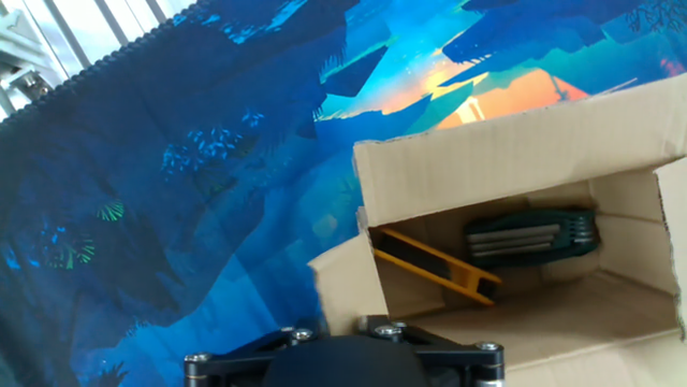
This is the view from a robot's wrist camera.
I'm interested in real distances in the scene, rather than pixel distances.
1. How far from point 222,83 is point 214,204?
about 11.0 cm
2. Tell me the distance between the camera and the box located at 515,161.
about 29.0 cm
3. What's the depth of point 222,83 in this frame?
about 44.0 cm
